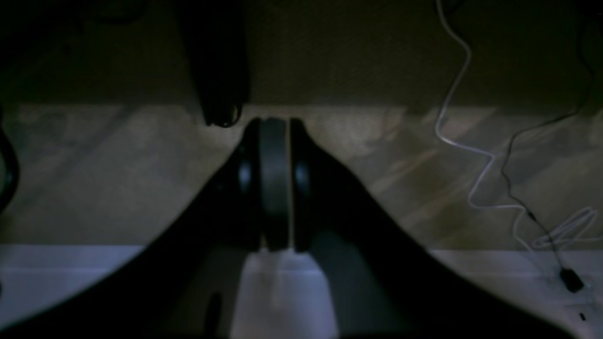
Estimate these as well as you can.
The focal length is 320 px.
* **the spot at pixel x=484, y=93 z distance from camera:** 77 centimeters.
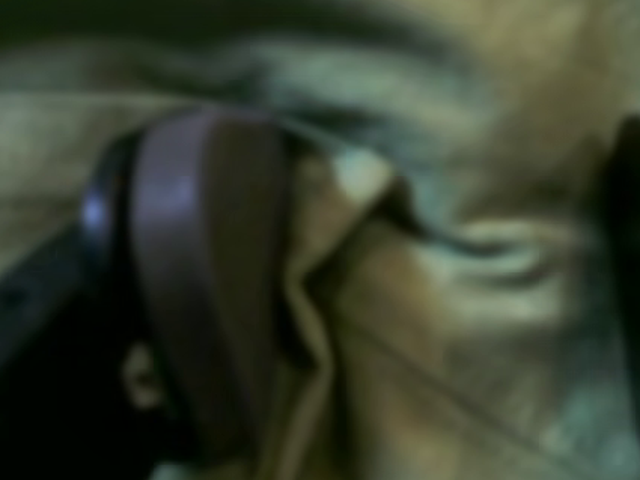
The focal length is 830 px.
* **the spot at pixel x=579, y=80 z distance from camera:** 10 centimeters.
